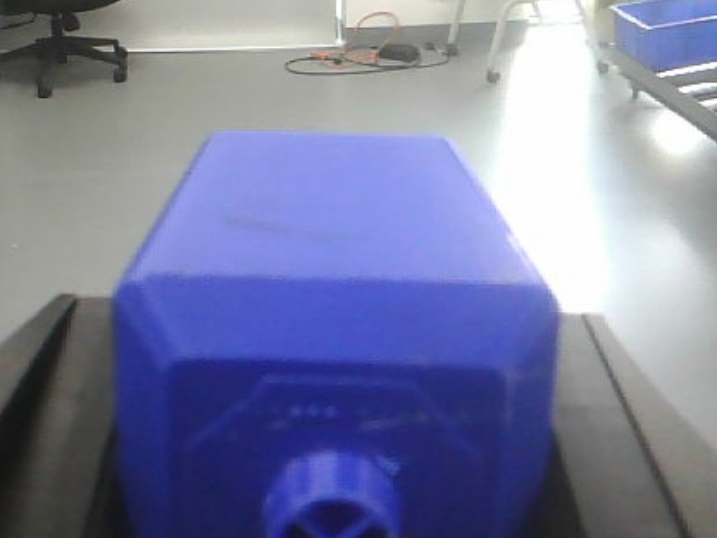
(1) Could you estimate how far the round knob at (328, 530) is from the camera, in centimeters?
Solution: About 7.6 centimeters from the camera.
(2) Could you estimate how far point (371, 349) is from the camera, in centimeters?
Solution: About 7.5 centimeters from the camera.
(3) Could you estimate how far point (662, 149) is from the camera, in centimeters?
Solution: About 285.7 centimeters from the camera.
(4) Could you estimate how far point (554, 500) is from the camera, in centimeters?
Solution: About 8.4 centimeters from the camera.
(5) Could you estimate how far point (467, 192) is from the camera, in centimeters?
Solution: About 10.2 centimeters from the camera.
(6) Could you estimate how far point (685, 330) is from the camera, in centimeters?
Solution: About 194.4 centimeters from the camera.
